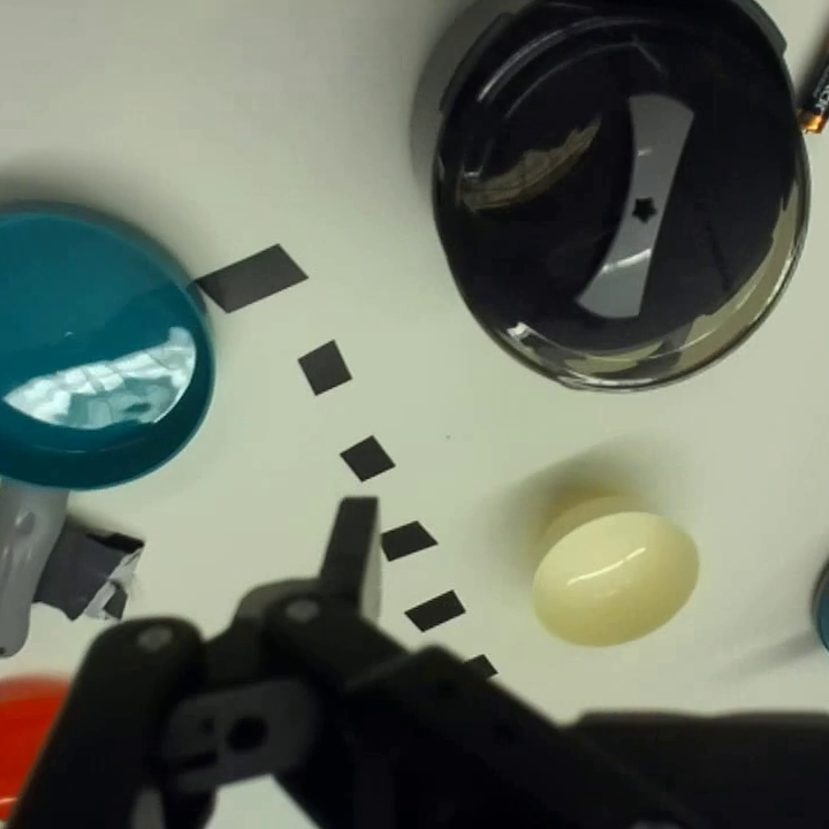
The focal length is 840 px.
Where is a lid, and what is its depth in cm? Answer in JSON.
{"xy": [623, 188], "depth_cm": 24.0}
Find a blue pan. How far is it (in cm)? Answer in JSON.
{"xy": [45, 324], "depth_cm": 32.5}
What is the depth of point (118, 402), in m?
0.34
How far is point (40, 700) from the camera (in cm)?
42.0
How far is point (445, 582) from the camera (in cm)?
42.4
